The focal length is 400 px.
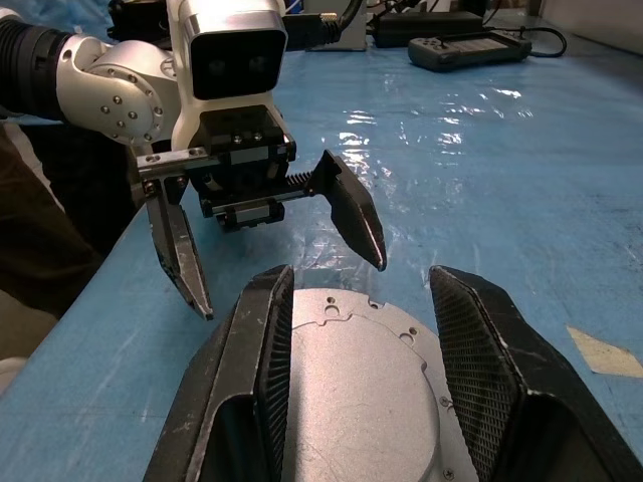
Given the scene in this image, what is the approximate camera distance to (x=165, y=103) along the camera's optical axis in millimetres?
251

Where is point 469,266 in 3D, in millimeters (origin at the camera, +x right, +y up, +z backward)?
(96, -15, -252)

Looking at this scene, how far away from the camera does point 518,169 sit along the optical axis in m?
0.364

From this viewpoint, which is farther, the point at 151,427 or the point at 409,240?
the point at 409,240

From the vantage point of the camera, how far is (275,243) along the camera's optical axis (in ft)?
0.872

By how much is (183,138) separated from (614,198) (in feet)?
1.091

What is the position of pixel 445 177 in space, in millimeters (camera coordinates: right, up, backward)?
(113, 59, -351)

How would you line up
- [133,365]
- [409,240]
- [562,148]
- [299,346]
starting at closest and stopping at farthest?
[299,346]
[133,365]
[409,240]
[562,148]

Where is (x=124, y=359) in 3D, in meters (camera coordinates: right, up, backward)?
(-0.095, -0.057, -0.191)

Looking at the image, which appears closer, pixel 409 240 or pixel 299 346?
pixel 299 346

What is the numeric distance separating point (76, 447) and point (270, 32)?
19.0cm

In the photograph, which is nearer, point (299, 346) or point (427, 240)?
point (299, 346)

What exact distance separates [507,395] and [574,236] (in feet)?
0.871

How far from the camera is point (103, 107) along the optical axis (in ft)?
0.821

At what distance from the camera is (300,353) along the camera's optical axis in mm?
121

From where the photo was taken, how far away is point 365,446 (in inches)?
3.91

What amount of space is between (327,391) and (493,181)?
0.295 meters

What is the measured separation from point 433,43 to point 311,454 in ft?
2.214

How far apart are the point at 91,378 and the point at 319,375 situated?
0.425 feet

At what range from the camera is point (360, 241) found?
19.4 centimetres

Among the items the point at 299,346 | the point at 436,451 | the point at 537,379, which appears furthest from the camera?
the point at 299,346

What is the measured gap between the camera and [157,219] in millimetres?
178

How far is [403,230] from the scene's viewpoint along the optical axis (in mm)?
283
